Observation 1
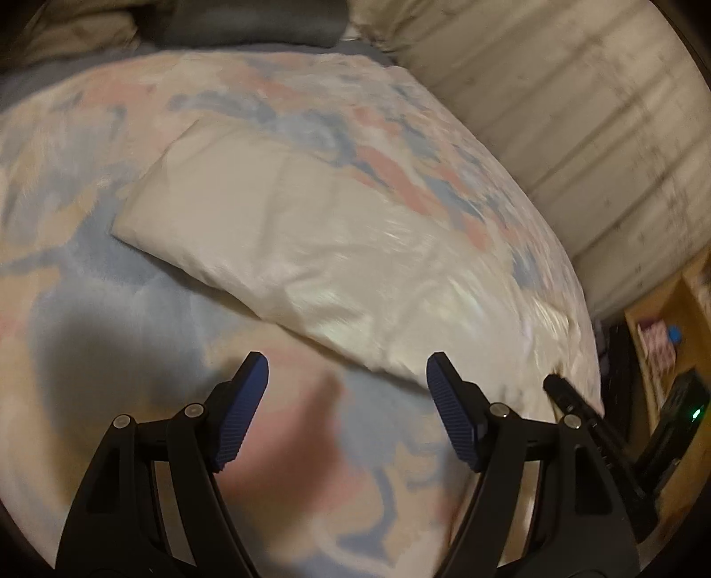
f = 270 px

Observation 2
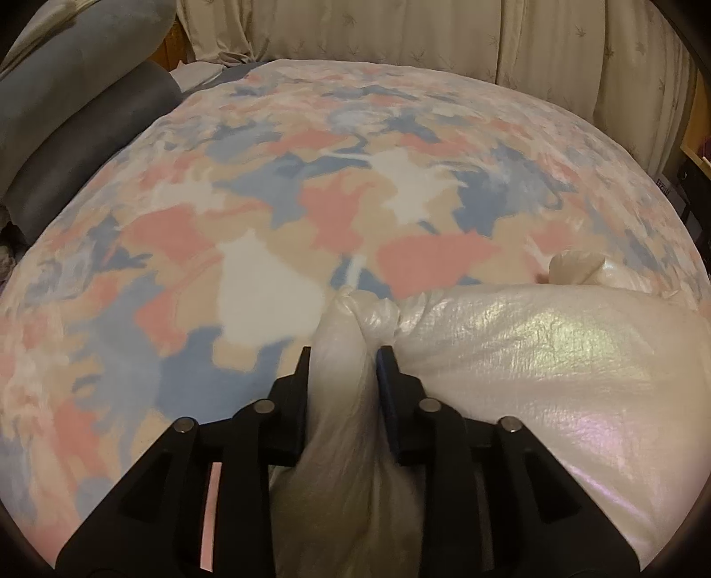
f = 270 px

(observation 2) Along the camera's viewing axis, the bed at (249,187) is 11.6 inches out.
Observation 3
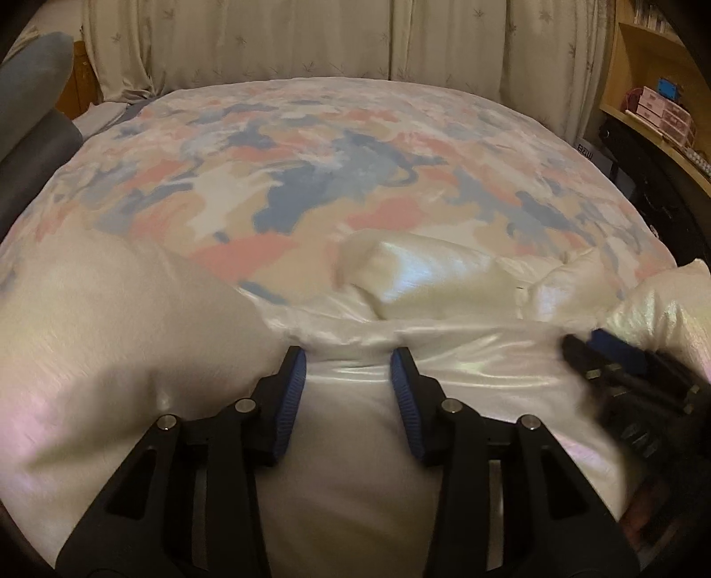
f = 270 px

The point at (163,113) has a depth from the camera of 22.3 inches.
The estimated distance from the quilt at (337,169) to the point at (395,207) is 3.9 inches.
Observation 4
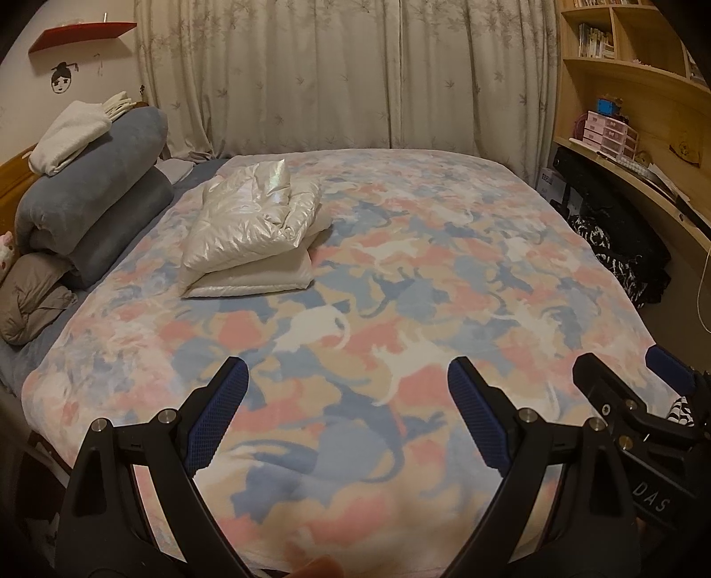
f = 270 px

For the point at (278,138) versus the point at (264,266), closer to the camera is the point at (264,266).
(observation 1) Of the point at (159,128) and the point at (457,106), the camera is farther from the point at (457,106).
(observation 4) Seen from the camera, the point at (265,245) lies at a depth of 21.5 inches.
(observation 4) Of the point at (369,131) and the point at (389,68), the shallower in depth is the point at (389,68).
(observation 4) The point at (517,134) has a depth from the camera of 51.8 inches.
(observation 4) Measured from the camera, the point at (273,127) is 62.7 inches away.
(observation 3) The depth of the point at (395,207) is 10.9 inches.
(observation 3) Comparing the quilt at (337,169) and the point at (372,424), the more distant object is the quilt at (337,169).
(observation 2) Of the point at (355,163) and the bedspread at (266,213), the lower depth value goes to the bedspread at (266,213).
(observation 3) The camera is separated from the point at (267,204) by 10.5 inches.
